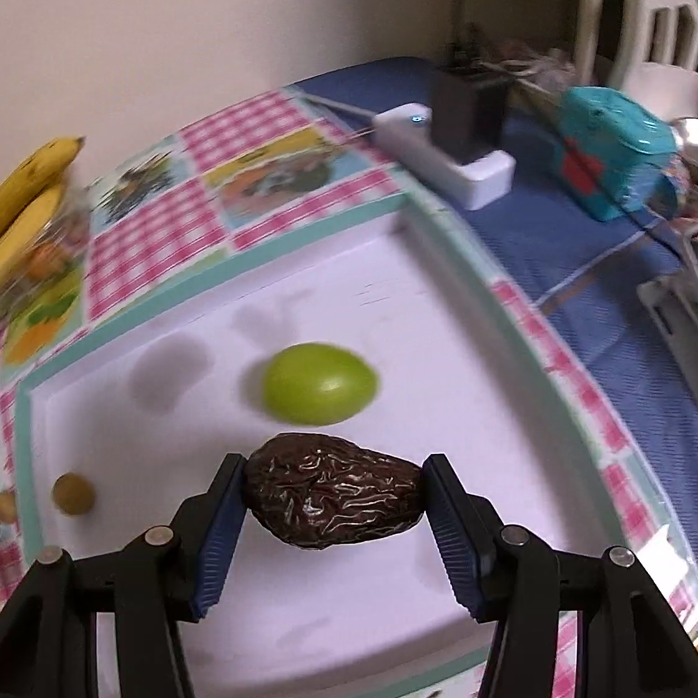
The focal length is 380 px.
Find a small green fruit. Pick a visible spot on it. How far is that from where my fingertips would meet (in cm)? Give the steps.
Where the fingertips would meet: pixel (335, 469), depth ≈ 12.9 cm
Small green fruit: pixel (314, 384), depth ≈ 16.2 cm
Forward = object depth - fingertip depth = 16.2 - 12.9 = 3.3 cm
Right of the fingertips ≈ -0.8 cm
Down from the fingertips ≈ -2.8 cm
Distance = √(forward² + right² + down²) = √(3.3² + (-0.8)² + (-2.8)²) = 4.4 cm
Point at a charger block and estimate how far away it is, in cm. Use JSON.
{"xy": [474, 184], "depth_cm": 22.5}
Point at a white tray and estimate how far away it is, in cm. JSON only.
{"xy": [304, 632], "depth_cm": 14.7}
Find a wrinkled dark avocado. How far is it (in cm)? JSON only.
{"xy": [318, 491], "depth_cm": 10.1}
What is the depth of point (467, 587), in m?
0.07
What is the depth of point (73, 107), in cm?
27.8
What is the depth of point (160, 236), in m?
0.27
